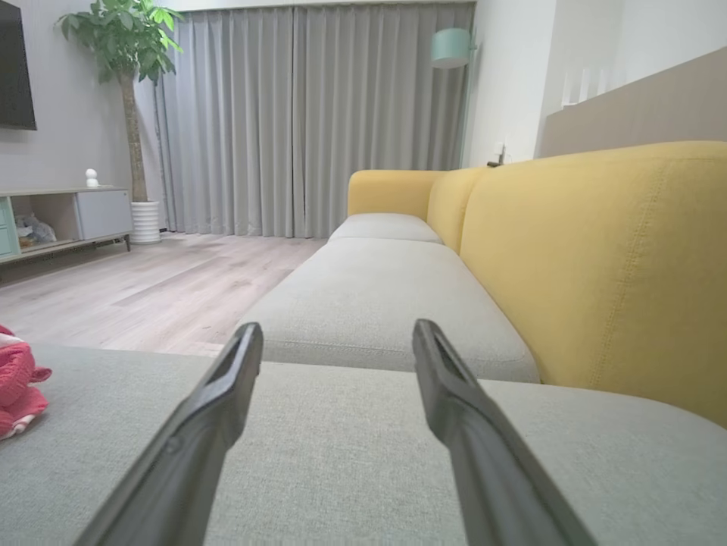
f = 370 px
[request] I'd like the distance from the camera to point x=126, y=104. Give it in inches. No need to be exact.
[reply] Roughly 116 inches.
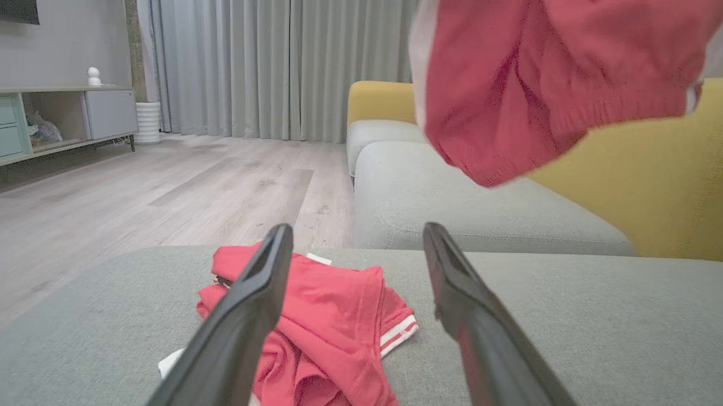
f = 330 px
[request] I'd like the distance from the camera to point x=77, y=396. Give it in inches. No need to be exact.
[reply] Roughly 8 inches.
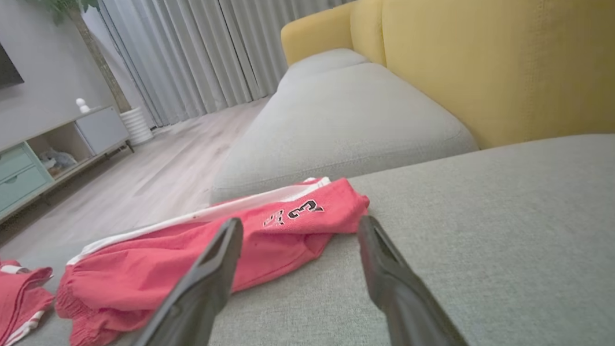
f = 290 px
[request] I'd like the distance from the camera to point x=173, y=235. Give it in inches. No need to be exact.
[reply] Roughly 11 inches.
